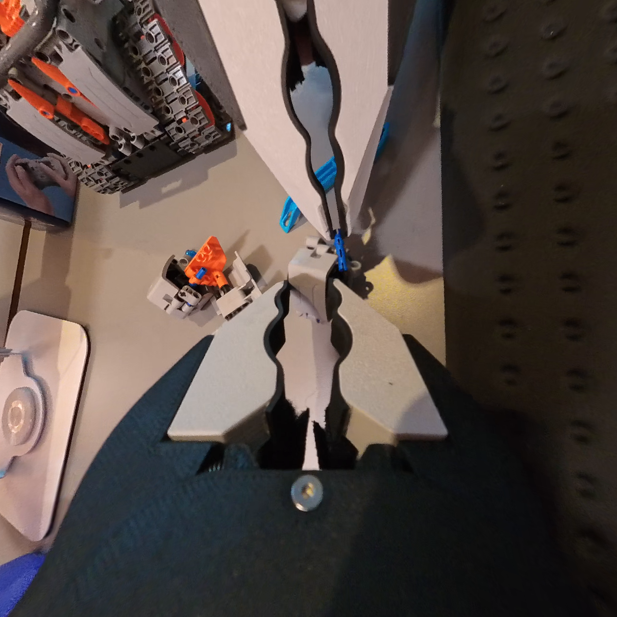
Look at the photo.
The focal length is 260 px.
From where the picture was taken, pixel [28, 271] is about 34.9cm away.
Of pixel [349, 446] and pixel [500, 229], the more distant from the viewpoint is pixel [349, 446].
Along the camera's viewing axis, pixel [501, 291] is 12.9cm out.
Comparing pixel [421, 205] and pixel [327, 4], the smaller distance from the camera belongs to pixel [327, 4].
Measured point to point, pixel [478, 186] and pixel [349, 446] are 16.7cm apart.
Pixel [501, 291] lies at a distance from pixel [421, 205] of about 7.2cm.
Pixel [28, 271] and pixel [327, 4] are 45.7cm apart.
